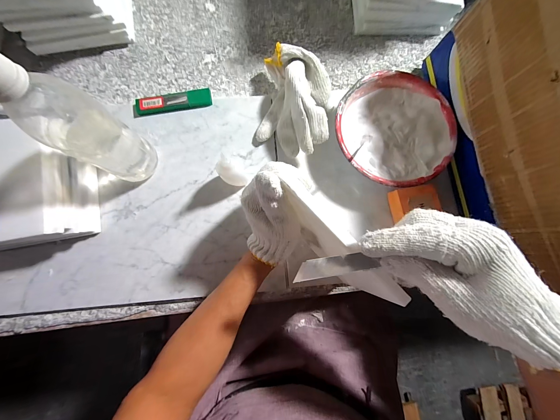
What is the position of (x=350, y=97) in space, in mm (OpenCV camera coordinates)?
(102, -162, 344)

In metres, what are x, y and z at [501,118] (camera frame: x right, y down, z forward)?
(0.251, -0.104, 0.268)

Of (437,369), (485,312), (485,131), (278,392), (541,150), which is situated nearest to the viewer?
(485,312)

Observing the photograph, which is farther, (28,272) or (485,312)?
(28,272)

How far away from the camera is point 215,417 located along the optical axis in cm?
31.0

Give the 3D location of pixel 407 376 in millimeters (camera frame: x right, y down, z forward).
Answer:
(565, 738, 1051)

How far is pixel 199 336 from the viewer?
262 mm

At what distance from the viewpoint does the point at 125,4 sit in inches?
15.65

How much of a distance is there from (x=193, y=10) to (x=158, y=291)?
473 mm

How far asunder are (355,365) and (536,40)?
1.454 ft

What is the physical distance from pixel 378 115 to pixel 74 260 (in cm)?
49.0

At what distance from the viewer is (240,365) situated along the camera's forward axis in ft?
1.155

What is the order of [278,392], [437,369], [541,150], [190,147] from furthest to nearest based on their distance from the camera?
[437,369] > [190,147] > [278,392] > [541,150]

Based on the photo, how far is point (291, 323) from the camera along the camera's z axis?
0.414 metres

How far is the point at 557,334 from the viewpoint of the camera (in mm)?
148

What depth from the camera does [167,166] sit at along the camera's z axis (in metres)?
0.363

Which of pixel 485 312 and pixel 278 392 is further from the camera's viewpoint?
pixel 278 392

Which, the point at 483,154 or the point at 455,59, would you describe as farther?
the point at 455,59

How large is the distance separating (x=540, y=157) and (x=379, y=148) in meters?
0.159

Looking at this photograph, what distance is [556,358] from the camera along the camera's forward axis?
150 mm

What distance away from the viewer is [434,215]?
0.184m

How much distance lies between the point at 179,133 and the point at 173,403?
1.131 ft

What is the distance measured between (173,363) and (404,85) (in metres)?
0.470
